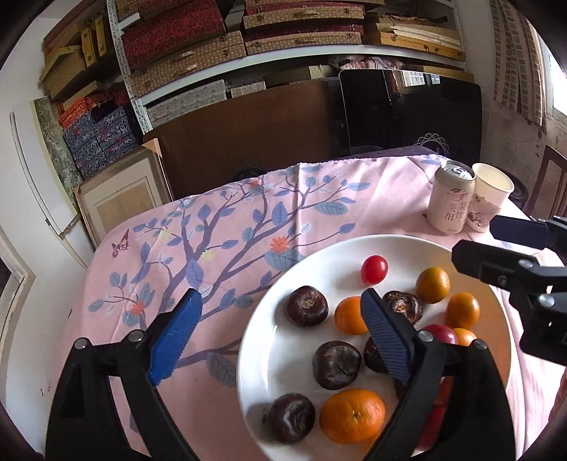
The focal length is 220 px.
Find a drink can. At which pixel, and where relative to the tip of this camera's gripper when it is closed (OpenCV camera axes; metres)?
(448,199), offset (0.212, -0.078, 0.082)

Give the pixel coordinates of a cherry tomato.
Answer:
(374, 270)

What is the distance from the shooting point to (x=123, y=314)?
24.5cm

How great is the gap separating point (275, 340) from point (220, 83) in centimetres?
102.2

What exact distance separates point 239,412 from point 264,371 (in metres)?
0.052

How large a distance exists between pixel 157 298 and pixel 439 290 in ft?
1.104

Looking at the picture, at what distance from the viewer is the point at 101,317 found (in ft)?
0.789

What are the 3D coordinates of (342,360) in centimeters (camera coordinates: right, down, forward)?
(4.7, 9.8, 14.3)

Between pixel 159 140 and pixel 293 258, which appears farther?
pixel 159 140

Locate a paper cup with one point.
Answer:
(491, 195)

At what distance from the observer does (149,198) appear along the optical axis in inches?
35.81

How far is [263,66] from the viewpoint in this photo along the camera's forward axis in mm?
829

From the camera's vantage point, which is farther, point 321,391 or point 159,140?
point 159,140

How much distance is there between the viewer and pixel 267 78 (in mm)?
912

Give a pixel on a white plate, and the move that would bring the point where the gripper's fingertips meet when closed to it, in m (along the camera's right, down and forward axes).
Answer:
(354, 248), offset (0.081, -0.018, 0.097)

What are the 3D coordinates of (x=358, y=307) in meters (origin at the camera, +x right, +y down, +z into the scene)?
(0.065, 0.063, 0.168)

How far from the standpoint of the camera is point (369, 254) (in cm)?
22.5

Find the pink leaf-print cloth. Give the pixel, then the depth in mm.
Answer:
(213,248), 316 mm

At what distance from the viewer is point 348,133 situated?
0.864 meters

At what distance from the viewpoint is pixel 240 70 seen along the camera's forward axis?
2.694 feet

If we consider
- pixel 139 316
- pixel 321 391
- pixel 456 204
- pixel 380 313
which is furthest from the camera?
pixel 139 316

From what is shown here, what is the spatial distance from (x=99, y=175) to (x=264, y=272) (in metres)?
1.153
